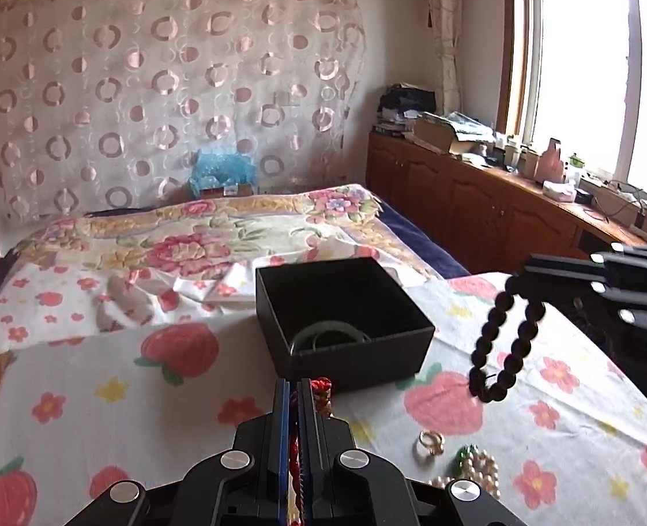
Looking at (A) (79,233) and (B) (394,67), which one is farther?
(B) (394,67)

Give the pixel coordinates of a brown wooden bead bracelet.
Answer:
[504, 348]

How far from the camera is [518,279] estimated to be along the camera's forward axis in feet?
0.56

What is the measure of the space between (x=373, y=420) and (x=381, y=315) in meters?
0.12

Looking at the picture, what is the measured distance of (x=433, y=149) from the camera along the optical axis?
5.882ft

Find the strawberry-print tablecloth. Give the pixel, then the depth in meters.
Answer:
(75, 417), 0.218 meters

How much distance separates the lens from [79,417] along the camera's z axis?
21.9 cm

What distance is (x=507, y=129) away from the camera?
68.88 inches

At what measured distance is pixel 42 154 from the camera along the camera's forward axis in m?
1.45

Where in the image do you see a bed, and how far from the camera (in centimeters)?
(207, 238), 114.5 centimeters

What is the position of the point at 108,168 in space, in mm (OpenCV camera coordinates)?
(-1183, -567, 1682)

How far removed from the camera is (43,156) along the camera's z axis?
4.792 ft

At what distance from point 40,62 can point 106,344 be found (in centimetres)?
197.3

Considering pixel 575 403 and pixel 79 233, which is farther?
pixel 79 233

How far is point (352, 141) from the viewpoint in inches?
88.16

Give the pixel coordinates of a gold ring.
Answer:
(431, 443)

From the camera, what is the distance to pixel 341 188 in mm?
1535

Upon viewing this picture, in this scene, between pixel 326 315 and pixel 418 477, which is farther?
pixel 326 315

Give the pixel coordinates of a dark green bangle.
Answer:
(331, 337)

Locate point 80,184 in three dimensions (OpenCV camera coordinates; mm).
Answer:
(-1358, -490, 1641)

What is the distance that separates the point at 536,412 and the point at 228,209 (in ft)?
4.10

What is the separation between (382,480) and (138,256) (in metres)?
1.11
